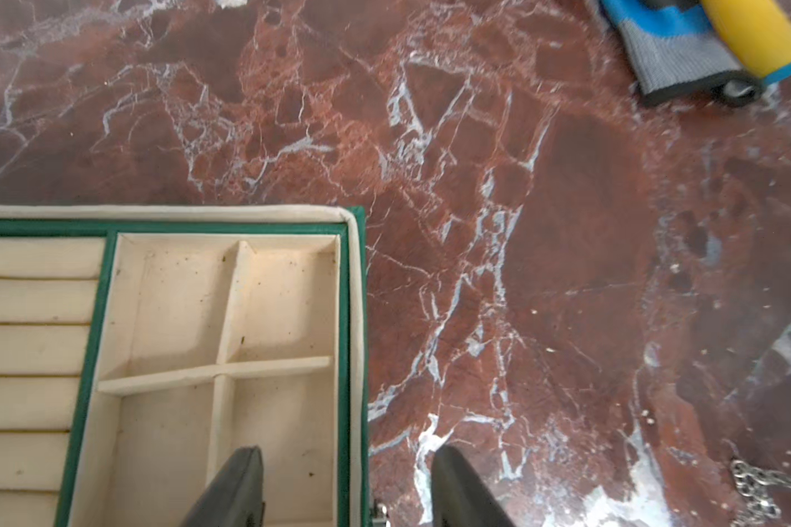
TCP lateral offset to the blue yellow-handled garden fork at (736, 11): Right: 23.3 cm
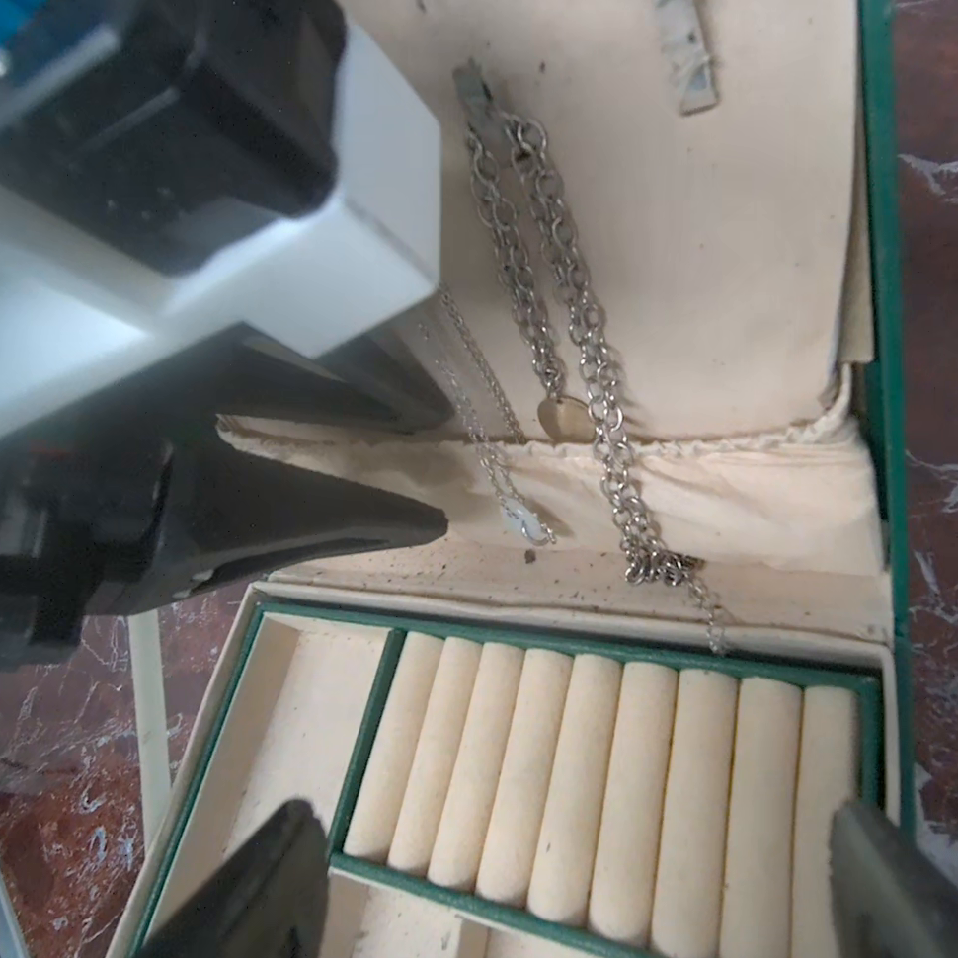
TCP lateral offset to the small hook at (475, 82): Left: 2.2 cm
